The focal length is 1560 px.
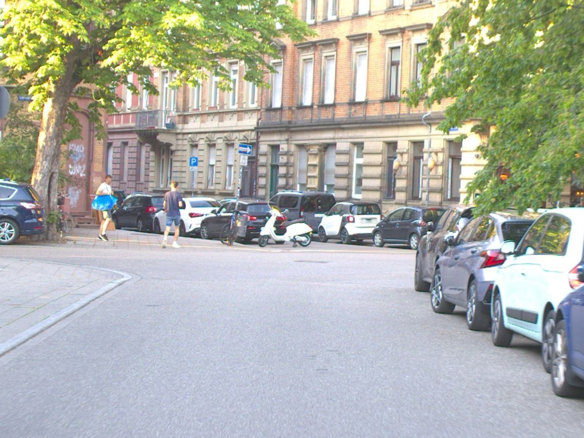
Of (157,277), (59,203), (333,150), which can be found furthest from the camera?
(333,150)

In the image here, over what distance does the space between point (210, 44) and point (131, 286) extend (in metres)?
16.4

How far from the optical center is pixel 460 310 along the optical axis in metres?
21.2

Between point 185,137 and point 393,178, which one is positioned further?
point 185,137

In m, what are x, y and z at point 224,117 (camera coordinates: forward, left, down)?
(76.51, 3.29, -4.96)

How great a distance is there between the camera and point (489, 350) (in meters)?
16.6

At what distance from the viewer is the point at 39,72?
140ft

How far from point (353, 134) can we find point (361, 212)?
28.6 feet

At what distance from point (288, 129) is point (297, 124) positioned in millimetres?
686

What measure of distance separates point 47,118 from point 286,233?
9469mm

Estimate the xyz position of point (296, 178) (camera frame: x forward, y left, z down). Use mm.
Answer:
(68639, -193, -1779)

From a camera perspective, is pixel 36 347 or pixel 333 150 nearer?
pixel 36 347

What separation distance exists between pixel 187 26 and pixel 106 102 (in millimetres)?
6011

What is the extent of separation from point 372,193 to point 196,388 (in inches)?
1965

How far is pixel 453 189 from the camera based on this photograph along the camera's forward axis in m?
56.8

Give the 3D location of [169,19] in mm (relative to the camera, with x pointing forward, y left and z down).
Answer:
(39814, 3118, -5039)

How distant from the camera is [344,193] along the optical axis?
65316mm

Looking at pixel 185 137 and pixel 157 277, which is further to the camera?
pixel 185 137

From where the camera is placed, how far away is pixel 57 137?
138 feet

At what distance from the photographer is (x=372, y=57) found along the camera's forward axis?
63400mm

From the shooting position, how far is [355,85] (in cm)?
6426

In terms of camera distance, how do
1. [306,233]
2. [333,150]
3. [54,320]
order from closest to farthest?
[54,320], [306,233], [333,150]

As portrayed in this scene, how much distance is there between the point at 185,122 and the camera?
79792 mm
